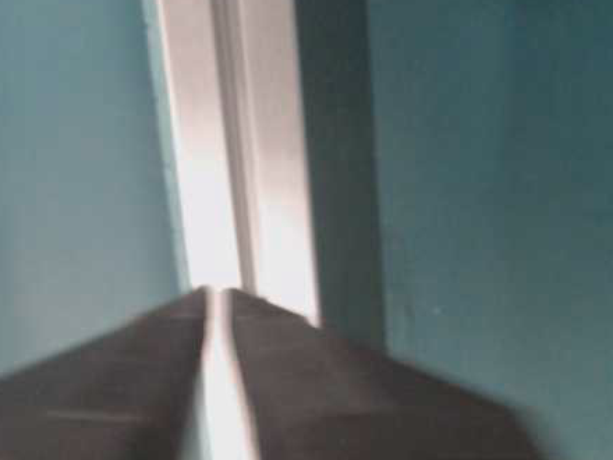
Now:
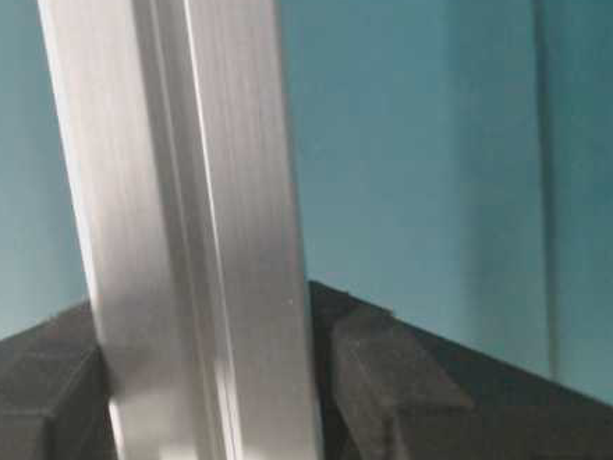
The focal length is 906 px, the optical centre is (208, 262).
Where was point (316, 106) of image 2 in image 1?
[440, 249]
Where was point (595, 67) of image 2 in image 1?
out of view
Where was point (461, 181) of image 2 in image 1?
out of view
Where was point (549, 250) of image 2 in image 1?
out of view
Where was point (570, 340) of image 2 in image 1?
out of view
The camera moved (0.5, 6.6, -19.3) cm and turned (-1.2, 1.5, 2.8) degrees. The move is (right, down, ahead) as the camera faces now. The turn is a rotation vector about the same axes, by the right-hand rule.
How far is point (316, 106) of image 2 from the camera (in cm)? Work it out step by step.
Same point in image 1: (440, 249)
Lens distortion: small
With the camera's turn undone = (440, 249) rotated by (1.2, -1.5, -2.8) degrees = (414, 219)
Parallax in y = 219 - 106 = 113 px
Pixels from centre = 219 - 262 = -43 px
Depth = (focal length · move down - pixels from centre · move ahead) / parallax = (906 · 6.6 - (-43) · (-19.3)) / 113 = (5979.6 - 829.9) / 113 = 5149.7 / 113 = 45.6 cm
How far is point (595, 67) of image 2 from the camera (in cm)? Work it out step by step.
Same point in image 1: out of view, so can't triangulate
Depth ≈ 44.1 cm
